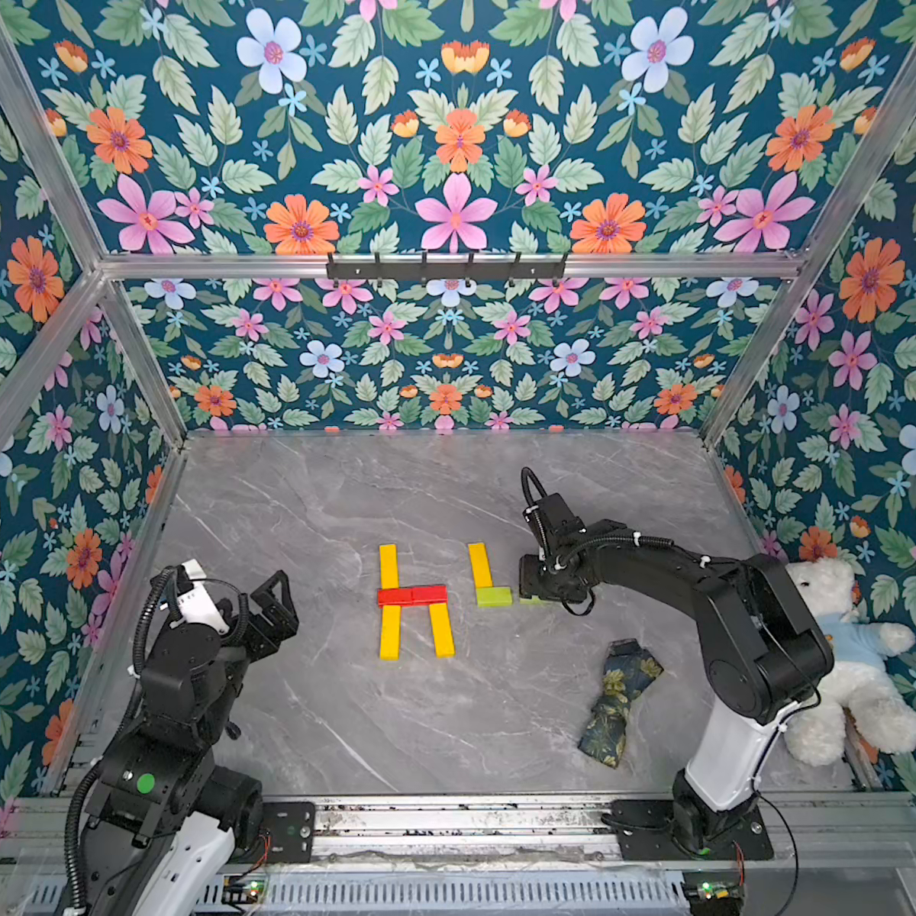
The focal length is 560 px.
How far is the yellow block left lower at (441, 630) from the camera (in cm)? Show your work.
Opposite edges: (435, 603), (447, 658)
True size ≈ 9.2 cm
Apparent size = √((447 − 435)² + (658 − 603)²) = 56 px
Distance = focal length × true size ÷ apparent size = 560 × 9.2 ÷ 56 = 92.0 cm
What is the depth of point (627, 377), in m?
1.161
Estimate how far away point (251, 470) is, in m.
1.174
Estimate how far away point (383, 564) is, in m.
1.007
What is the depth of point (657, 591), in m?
0.603
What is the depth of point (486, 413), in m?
1.232
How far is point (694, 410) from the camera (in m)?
1.225
